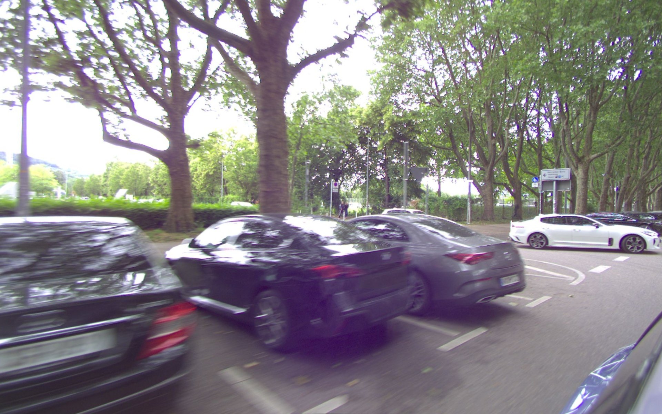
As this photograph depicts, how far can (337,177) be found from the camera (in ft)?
128

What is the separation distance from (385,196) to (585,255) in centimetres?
2364

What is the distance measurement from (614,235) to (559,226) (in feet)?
5.46

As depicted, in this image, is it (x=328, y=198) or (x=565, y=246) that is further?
(x=328, y=198)

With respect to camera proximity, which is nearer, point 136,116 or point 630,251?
point 630,251

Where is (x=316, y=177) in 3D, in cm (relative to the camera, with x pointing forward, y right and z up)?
(3265, -102, 236)

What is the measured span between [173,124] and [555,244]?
654 inches

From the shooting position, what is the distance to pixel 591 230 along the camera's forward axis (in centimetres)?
1284

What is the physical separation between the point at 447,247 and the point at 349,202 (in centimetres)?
3220

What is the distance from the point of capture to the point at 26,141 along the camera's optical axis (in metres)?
9.92

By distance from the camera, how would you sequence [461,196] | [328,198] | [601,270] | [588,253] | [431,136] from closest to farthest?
[601,270]
[588,253]
[461,196]
[431,136]
[328,198]

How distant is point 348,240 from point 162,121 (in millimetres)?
15487

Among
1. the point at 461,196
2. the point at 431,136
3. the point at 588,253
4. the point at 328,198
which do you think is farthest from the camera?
the point at 328,198

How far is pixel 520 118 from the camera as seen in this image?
4322 centimetres

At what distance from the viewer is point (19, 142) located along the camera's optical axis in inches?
385

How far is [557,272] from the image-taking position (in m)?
8.07

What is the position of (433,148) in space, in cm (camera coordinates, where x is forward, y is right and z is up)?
(3770, 1178, 582)

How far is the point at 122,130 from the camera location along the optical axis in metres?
19.3

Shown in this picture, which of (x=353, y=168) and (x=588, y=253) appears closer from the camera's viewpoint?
(x=588, y=253)

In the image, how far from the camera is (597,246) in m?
13.9

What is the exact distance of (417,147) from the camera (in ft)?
100

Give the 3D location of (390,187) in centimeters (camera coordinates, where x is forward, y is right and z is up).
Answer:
(3340, 622, 142)

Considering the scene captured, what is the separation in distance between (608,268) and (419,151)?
73.5ft
